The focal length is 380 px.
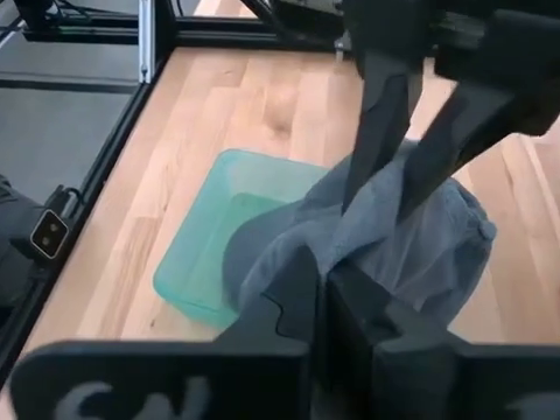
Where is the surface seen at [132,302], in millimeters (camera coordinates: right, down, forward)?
(-157, 99, 400)

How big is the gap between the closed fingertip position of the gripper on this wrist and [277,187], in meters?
0.375

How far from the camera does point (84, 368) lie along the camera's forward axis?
0.116 feet

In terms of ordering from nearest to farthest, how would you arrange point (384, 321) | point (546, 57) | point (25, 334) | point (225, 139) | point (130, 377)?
point (130, 377)
point (384, 321)
point (546, 57)
point (25, 334)
point (225, 139)

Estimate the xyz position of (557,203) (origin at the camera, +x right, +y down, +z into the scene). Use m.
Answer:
(0.335, -0.008, 0.456)

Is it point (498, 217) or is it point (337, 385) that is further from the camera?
point (498, 217)

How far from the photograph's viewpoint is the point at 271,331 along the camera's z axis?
0.061 metres

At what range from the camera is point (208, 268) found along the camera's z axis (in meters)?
0.421

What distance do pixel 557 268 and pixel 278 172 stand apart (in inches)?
13.04

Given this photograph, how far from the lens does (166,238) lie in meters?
0.446

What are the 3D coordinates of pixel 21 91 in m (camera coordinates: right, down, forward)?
(-1.445, -0.662, 2.072)

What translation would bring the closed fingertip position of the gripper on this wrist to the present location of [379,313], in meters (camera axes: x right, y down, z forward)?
(0.009, 0.000, -0.042)

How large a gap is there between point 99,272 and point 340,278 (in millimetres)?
406

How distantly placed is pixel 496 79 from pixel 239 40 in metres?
0.619

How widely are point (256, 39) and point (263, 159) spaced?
0.290 m

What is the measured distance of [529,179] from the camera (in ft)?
1.577

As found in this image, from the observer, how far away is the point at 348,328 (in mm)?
72

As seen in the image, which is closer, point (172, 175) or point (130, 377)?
point (130, 377)

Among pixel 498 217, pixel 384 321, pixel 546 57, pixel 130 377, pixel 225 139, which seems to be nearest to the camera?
pixel 130 377

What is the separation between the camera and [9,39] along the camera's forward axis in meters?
2.409

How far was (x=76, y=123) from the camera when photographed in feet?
6.231

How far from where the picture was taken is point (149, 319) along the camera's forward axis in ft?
1.276

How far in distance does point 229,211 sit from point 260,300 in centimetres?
39.8

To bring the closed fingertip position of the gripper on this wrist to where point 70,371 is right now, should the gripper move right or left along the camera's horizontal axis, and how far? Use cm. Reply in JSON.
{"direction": "left", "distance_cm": 2.9}

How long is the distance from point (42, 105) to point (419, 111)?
2.100 m

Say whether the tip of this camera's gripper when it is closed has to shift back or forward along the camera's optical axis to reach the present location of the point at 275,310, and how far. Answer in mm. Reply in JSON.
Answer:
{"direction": "back", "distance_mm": 41}

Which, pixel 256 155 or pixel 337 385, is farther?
pixel 256 155
